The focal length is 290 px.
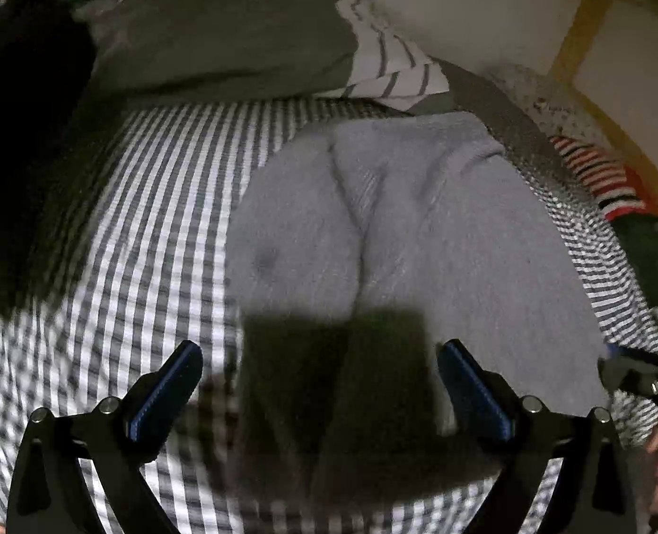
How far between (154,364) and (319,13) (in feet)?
2.104

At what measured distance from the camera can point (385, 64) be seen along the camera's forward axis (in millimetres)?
373

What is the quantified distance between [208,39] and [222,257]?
37.1cm

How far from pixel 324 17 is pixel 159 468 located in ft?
2.243

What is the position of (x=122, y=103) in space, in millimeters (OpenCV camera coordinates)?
(-293, -233, 287)

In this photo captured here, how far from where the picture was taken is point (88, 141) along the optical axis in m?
0.234

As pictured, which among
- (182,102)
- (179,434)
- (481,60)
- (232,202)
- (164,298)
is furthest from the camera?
(481,60)

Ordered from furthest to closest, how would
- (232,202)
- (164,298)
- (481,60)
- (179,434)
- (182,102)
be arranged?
(481,60)
(182,102)
(232,202)
(164,298)
(179,434)

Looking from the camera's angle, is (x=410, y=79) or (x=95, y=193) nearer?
(x=95, y=193)

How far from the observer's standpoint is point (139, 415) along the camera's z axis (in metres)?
0.056

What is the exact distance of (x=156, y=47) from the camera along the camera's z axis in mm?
282

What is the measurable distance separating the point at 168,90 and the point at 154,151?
0.485ft

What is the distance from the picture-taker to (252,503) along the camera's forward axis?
11.2 centimetres

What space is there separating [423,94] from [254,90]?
0.891ft

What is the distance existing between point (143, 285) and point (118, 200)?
0.097 m

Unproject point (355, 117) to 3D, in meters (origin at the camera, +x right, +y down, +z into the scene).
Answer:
(0.037, -0.208, 0.369)

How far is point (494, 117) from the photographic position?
0.559 metres

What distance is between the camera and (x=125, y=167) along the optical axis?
8.79 inches

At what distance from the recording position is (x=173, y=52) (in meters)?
0.291

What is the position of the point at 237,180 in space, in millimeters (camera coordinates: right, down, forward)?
(-81, -77, 243)

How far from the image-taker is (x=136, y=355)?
14.0cm

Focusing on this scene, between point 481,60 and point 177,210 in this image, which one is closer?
point 177,210

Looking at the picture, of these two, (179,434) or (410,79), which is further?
(410,79)
